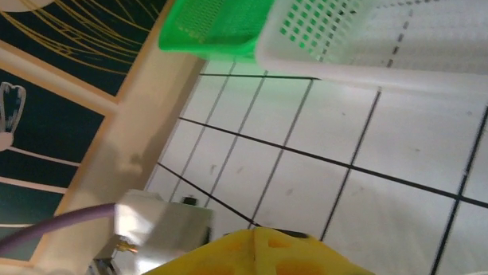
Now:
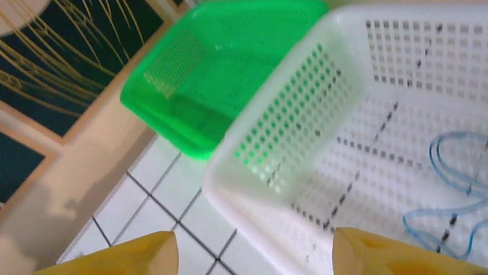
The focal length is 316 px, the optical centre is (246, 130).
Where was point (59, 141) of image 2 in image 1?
[113, 100]
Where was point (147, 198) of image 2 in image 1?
[203, 128]
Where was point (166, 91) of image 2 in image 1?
[199, 36]
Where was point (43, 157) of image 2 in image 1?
[103, 117]
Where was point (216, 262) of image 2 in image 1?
[283, 150]
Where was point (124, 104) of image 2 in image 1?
[163, 49]
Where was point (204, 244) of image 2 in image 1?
[267, 141]
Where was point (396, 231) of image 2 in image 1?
[455, 55]
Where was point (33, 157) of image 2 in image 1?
[94, 118]
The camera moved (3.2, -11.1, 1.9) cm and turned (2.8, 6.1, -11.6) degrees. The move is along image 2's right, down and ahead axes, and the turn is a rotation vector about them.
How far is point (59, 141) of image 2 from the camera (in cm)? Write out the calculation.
Same point in image 1: (113, 100)
Lens distortion: small
With the camera's turn undone = (113, 100) rotated by (-2.8, -6.1, 11.6) degrees = (80, 84)
Disparity in y = 84 - 141 = -57 px
Pixels from centre = 84 - 130 = -46 px
Depth = (focal length * move down - pixels from centre * move ahead) / disparity = (316 * (-11.1) - (-46) * 1.9) / (-57) = (-3507.6 - (-87.4)) / (-57) = -3420.2 / (-57) = 60.0 cm
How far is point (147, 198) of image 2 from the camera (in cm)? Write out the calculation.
Same point in image 1: (203, 128)
Lens distortion: small
With the camera's turn undone = (203, 128) rotated by (-2.8, -6.1, 11.6) degrees = (168, 131)
Disparity in y = 131 - 198 = -67 px
Pixels from centre = 131 - 130 = 1 px
Depth = (focal length * move down - pixels from centre * move ahead) / disparity = (316 * (-11.1) - 1 * 1.9) / (-67) = (-3507.6 - 1.9) / (-67) = -3509.5 / (-67) = 52.4 cm
